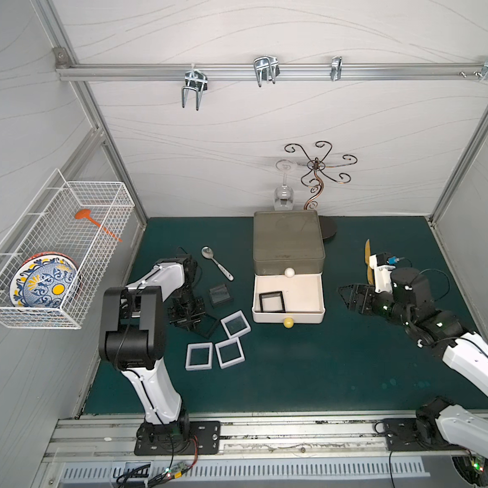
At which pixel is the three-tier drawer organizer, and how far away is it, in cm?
(289, 257), 85.3 cm
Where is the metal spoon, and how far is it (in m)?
(206, 251), 1.110 m
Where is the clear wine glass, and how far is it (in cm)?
(283, 195), 97.1 cm
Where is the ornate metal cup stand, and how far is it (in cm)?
(312, 179), 87.2 cm
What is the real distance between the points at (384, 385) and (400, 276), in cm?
39.5
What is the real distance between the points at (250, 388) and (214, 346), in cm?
15.6
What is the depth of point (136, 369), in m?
0.53
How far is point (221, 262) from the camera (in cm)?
109.0
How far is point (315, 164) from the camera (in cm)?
93.9
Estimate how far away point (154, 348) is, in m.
0.50
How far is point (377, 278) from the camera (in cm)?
70.1
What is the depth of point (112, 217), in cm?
72.0
